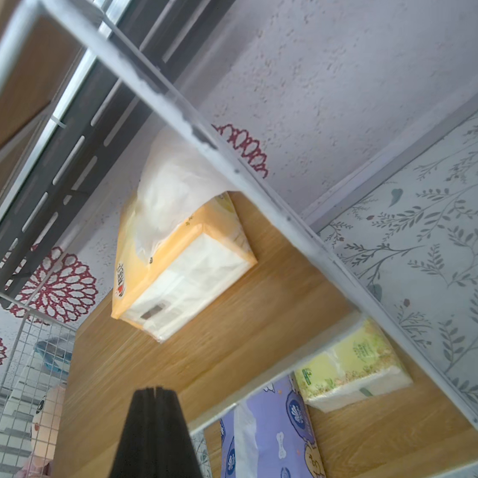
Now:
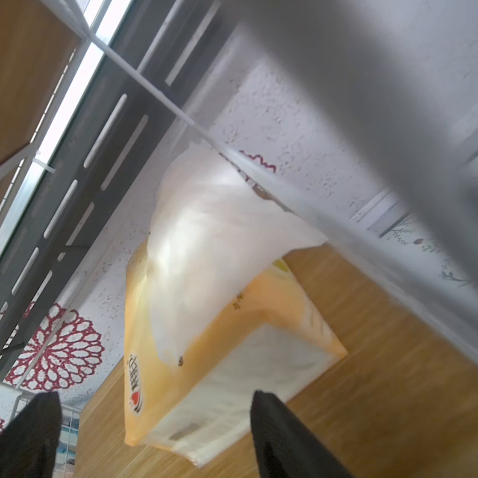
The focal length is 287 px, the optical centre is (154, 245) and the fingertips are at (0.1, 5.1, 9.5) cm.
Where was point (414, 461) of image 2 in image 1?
[277, 313]
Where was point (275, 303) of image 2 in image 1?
[212, 223]
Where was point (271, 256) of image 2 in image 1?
[213, 193]
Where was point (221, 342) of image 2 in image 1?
[176, 247]
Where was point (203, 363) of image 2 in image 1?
[164, 261]
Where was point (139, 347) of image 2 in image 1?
[125, 257]
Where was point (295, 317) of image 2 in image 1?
[224, 233]
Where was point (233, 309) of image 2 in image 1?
[185, 225]
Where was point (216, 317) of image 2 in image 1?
[175, 231]
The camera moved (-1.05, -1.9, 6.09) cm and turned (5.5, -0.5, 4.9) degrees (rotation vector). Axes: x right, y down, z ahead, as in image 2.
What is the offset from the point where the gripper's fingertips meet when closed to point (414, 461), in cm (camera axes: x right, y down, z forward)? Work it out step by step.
In image 1: (277, 313)
Lens distortion: small
Corrected for the turn = (277, 313) rotated by (-5.5, 0.5, -4.9) degrees = (290, 332)
Disparity in y = 332 - 461 = -129 px
Pixels from centre = 332 - 245 = 87 px
Depth = (focal length × move down - pixels from centre × move ahead) / disparity = (287 × (-1.9) - 87 × 6.09) / (-129) = (-545.3 - 529.83) / (-129) = -1075.13 / (-129) = 8.3 cm
Right of the camera ≈ 7.5 cm
Down from the camera ≈ 5.9 cm
Offset = (right, down, depth) - fingertips = (7.5, 5.9, 8.3) - (0.1, 5.1, 9.5) = (7.4, 0.8, -1.2) cm
Between the fingers? no
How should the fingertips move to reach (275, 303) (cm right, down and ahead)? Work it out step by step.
In image 1: (212, 223)
Lens distortion: small
Corrected for the turn = (212, 223) rotated by (-5.5, 0.5, -4.9) degrees = (213, 246)
Disparity in x = 213 - 275 = -62 px
Pixels from centre = 213 - 154 = 59 px
Depth = (focal length × move right - pixels from centre × move ahead) / disparity = (287 × (-1.05) - 59 × 6.09) / (-62) = (-301.35 - 359.31) / (-62) = -660.66 / (-62) = 10.7 cm
Right of the camera = (x - centre x) × depth / focal length = (275 - 154) × 10.7 / 287 = 4.5 cm
Down from the camera = (y - centre y) × depth / focal length = (303 - 245) × 10.7 / 287 = 2.2 cm
Offset = (right, down, depth) - fingertips = (4.5, 2.2, 10.7) - (0.1, 5.1, 9.5) = (4.4, -2.9, 1.2) cm
Between the fingers? no
